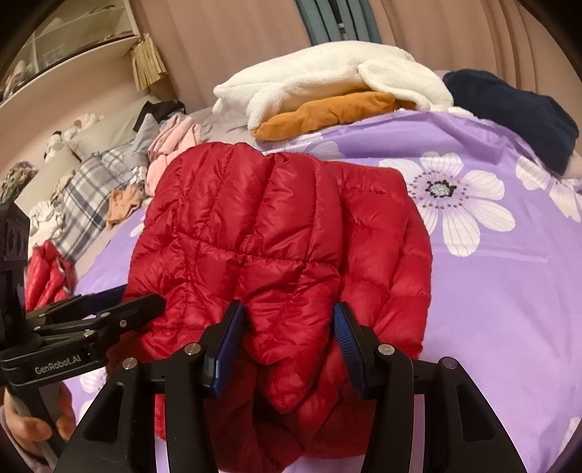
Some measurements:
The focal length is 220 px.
extra depth of the spot at pixel 125,225 over the spot at pixel 303,339	44.7 cm.
the spot at pixel 291,319 depth value	11.1 cm.
camera range to the spot at pixel 356,203	15.3 cm.
distance from camera to the spot at pixel 355,323	9.3 cm.
spatial distance the spot at pixel 378,383 to the spot at pixel 356,203	12.1 cm.
